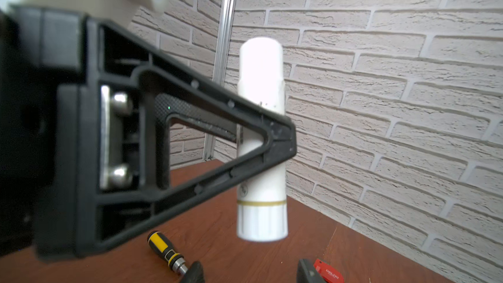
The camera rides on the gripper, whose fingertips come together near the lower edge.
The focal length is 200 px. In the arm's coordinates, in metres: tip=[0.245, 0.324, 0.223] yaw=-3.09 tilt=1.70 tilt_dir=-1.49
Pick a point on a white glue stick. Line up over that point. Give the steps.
White glue stick: pixel (262, 193)
Spot straight below the gripper: (247, 270)
Error right in the image ≈ -0.001 m
Error up in the image ≈ 0.005 m
Image right, in the arm's axes = (cos(yaw), sin(yaw)) = (cos(-3.09), sin(-3.09)) = (-0.999, -0.052)
Image up, in the arm's axes = (-sin(yaw), cos(yaw)) = (0.052, -0.999)
Move = error right × image right + error up × image up = -0.001 × (-0.999, -0.052) + 0.005 × (0.052, -0.999) = (0.001, -0.005) m
New position = tip + move = (0.245, 0.324) + (0.001, -0.005) = (0.246, 0.319) m
Length of the move = √(0.001² + (-0.005)²) = 0.005 m
Lined up before the move (within 0.02 m)? 0.005 < 0.02, so yes
